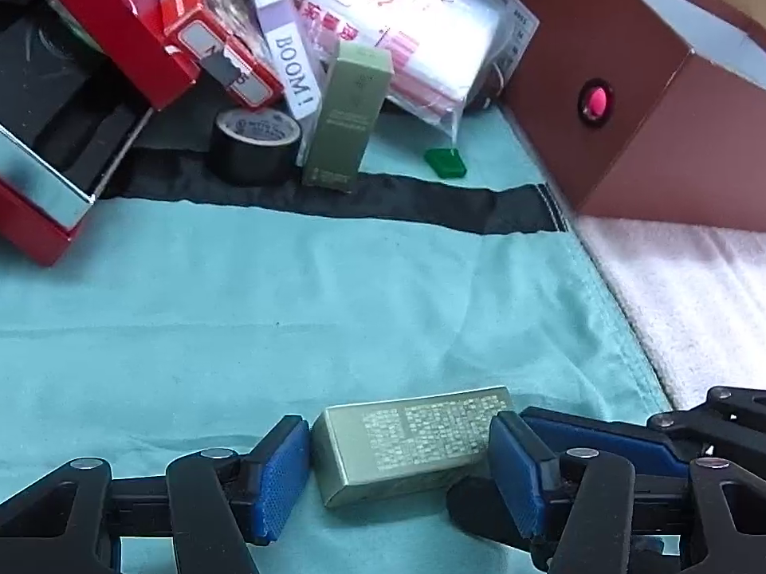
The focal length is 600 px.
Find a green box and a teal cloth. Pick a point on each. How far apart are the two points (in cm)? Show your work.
Green box: at (360, 72), depth ≈ 21.9 cm
Teal cloth: at (187, 324), depth ≈ 18.6 cm
Offset in the image plane ≈ 10.9 cm
Depth offset = 21.9 - 18.6 = 3.3 cm
Straight-line distance = √(offset in the image plane² + depth offset²) = √(10.9² + 3.3²) = 11.4 cm
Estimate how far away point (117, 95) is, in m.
0.204
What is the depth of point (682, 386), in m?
0.243
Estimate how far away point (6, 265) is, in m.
0.172
